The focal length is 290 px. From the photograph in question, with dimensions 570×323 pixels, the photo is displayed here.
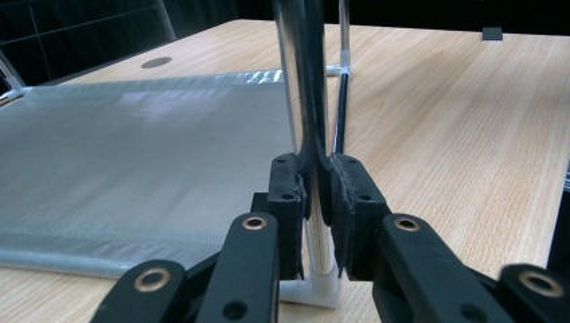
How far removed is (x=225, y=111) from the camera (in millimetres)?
300

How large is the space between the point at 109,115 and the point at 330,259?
325 mm

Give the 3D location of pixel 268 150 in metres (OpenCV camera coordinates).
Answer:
(-0.014, -0.009, 0.235)

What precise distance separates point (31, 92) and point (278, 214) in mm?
519

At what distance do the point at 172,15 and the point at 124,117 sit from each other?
65.94 inches

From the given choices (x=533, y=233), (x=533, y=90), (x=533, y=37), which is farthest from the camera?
(x=533, y=37)

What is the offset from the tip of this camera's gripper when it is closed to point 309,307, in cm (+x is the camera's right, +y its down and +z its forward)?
(0.0, 5.2, 0.4)

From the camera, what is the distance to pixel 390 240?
0.066 meters

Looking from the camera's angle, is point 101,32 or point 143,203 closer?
point 143,203

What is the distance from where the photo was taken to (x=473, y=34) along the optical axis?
383 mm

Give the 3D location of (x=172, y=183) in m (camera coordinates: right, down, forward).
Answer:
(-0.084, 0.016, 0.217)

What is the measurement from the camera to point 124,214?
19.8cm

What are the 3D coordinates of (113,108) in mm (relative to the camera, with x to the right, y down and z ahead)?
(-202, -63, 341)

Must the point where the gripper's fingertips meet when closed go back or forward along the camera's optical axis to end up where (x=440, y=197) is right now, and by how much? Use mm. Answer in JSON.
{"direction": "forward", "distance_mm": 59}

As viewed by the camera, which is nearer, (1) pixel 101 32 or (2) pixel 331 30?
(2) pixel 331 30

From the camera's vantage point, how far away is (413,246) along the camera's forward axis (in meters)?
0.062

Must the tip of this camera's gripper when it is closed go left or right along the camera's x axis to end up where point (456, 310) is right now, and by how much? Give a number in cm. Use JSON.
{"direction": "right", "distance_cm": 1.8}

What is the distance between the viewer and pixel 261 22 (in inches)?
23.52

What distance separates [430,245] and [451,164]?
15.3 centimetres

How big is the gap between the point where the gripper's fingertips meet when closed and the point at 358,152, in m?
0.112

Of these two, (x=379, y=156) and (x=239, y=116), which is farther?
(x=239, y=116)

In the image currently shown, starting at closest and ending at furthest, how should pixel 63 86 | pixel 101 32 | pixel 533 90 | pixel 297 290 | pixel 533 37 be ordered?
pixel 297 290 < pixel 533 90 < pixel 533 37 < pixel 63 86 < pixel 101 32

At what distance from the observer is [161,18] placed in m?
1.615

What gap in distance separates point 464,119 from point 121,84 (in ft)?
1.335

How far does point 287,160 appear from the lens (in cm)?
9.9

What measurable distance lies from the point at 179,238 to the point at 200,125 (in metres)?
0.136

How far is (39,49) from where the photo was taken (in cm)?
138.5
